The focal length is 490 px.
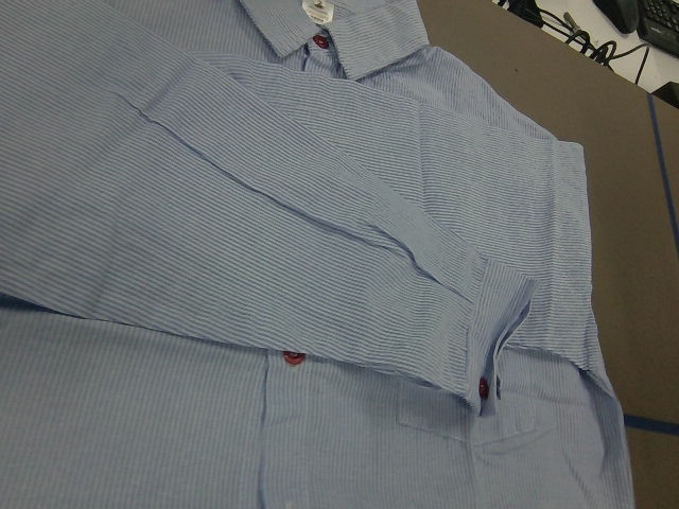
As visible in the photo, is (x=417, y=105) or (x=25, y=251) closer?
(x=25, y=251)

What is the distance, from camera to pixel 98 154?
10.59 inches

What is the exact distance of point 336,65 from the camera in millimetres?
375

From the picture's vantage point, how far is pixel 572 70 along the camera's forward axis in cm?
53.4

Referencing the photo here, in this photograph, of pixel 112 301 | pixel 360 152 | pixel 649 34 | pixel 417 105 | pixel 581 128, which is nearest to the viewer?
pixel 112 301

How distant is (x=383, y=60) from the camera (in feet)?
1.285

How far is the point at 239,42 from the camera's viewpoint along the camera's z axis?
13.43 inches

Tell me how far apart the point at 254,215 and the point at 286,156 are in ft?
0.173

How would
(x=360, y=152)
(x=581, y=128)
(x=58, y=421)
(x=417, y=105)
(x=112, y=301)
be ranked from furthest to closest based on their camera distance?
(x=581, y=128)
(x=417, y=105)
(x=360, y=152)
(x=112, y=301)
(x=58, y=421)

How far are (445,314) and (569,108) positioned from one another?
307 mm

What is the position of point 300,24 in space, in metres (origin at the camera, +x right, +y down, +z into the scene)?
(-0.029, -0.173, 0.368)

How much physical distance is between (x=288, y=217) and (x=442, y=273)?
0.115m

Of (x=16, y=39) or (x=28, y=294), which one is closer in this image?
(x=28, y=294)

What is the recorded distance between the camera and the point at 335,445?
27.7 cm

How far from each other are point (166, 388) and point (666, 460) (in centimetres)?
39.1

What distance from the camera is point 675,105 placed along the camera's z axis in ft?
2.342

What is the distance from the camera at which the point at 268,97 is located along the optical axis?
33.6cm

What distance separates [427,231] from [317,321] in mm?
110

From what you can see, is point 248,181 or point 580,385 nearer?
point 248,181

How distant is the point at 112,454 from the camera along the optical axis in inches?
9.02

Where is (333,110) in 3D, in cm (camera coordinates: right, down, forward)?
(-0.5, -10.6, 35.6)

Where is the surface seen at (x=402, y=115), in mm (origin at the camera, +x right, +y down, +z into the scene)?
(49, -111, 386)

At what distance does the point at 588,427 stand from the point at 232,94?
34.6 cm
